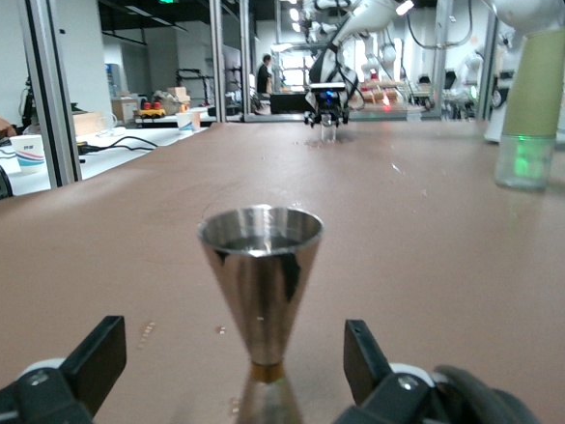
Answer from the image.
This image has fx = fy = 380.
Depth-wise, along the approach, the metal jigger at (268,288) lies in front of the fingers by 2 centimetres.
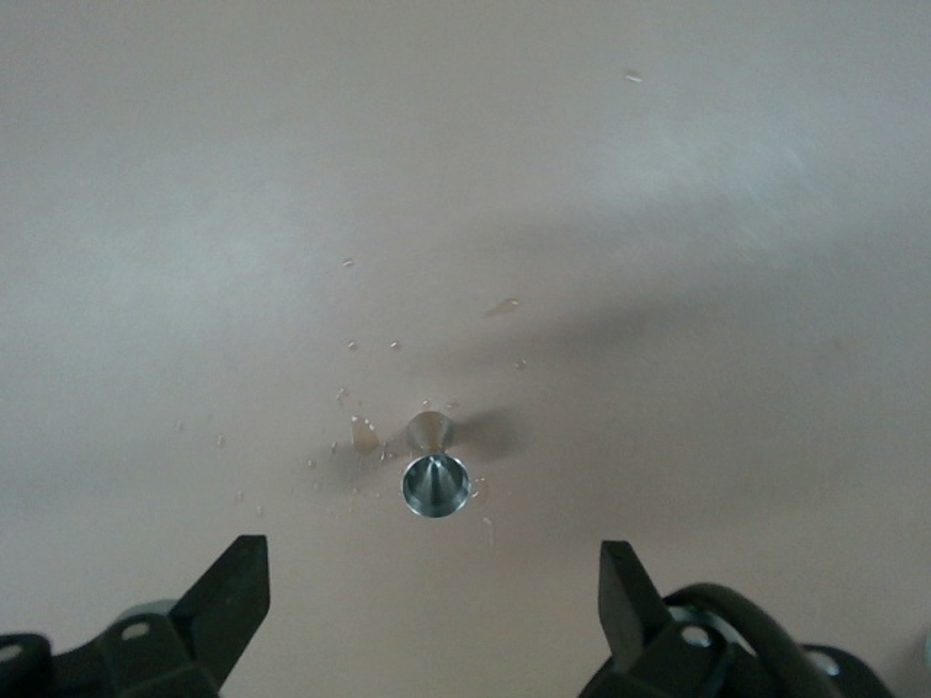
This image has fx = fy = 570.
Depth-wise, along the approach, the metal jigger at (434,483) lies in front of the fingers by 23 centimetres.
